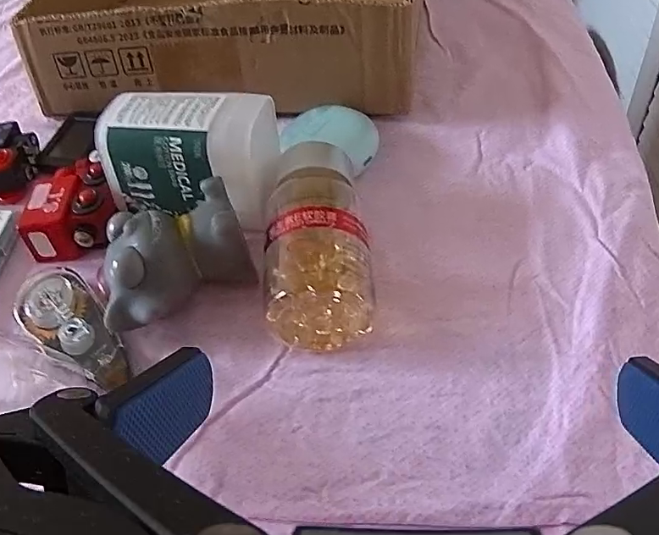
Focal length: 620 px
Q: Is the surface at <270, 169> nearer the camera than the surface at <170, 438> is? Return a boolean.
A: False
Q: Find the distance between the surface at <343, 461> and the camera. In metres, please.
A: About 0.237 meters.
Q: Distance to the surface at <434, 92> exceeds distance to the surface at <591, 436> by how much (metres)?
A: About 0.156 meters.
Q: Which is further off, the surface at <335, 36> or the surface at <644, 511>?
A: The surface at <335, 36>.
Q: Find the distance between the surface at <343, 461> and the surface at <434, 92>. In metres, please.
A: About 0.246 meters.
